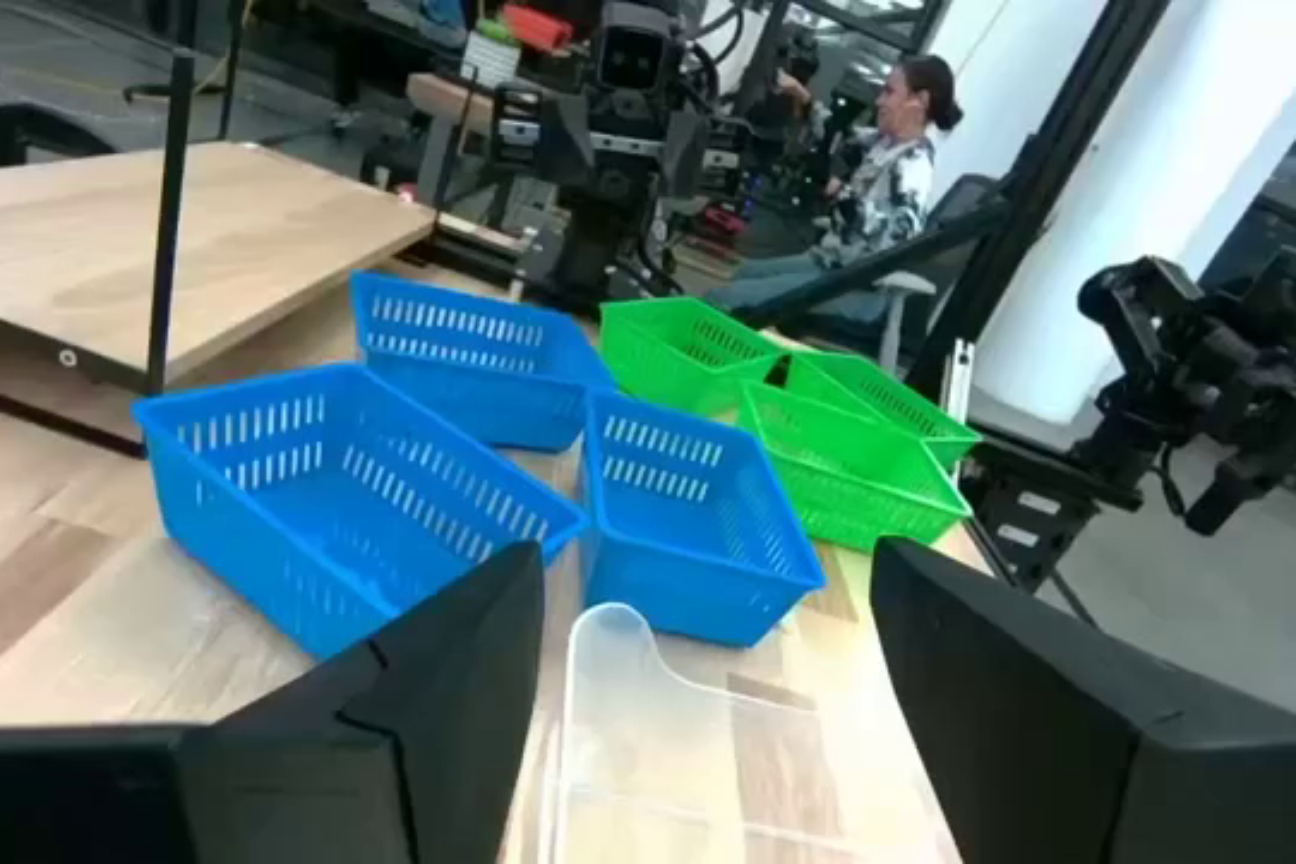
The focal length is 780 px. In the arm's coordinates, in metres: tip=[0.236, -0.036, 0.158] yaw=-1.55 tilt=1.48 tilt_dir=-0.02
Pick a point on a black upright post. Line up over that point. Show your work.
Black upright post: pixel (166, 195)
Spot straight below the gripper: below the picture
Error right in the picture ≈ -0.189 m
Error up in the picture ≈ 0.225 m
Picture right, in the arm's axes = (cos(yaw), sin(yaw)) = (cos(-1.55), sin(-1.55)) = (0.021, -1.000)
Picture up, in the arm's axes = (-sin(yaw), cos(yaw)) = (1.000, 0.021)
Move = error right × picture right + error up × picture up = -0.189 × (0.021, -1.000) + 0.225 × (1.000, 0.021) = (0.221, 0.194) m
Goal = tip + move = (0.236, -0.036) + (0.221, 0.194) = (0.457, 0.158) m
Length of the move = √(0.221² + 0.194²) = 0.294 m
Lined up before the move (within 0.02 m)? 0.294 ≥ 0.02, so no
